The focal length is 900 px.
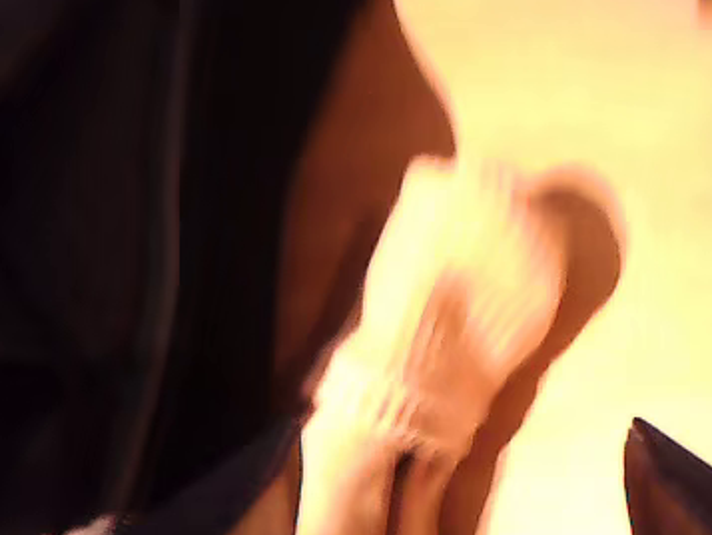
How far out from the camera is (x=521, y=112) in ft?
0.967

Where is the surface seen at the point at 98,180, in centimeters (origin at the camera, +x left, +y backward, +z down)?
(7.6, -27.9, -2.6)

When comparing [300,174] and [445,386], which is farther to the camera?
[300,174]

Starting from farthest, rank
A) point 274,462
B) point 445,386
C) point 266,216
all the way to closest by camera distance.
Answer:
point 266,216
point 445,386
point 274,462

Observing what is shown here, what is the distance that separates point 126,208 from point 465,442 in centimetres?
12.3

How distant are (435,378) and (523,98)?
108mm

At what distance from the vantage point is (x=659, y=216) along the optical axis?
259mm

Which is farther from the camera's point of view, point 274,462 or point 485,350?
point 485,350

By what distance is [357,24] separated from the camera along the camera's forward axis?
0.343m

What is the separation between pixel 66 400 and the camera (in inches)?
10.48

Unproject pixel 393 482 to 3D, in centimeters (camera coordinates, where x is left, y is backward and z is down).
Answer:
(-1.0, -24.1, 5.7)

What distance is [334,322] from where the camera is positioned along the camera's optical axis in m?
0.313

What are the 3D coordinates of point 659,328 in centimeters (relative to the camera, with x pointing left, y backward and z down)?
(-8.6, -25.0, 1.7)

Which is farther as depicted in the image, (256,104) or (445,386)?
(256,104)

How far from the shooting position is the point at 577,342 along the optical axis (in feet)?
0.862

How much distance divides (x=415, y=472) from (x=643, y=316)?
0.079 meters

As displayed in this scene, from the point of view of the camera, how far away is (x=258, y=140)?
0.341 metres

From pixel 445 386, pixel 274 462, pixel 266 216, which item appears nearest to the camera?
pixel 274 462

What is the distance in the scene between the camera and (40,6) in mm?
274

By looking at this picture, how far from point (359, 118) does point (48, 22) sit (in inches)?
4.24

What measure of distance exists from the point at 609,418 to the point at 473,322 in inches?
1.96

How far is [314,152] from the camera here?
0.338 meters

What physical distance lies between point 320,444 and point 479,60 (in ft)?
0.484
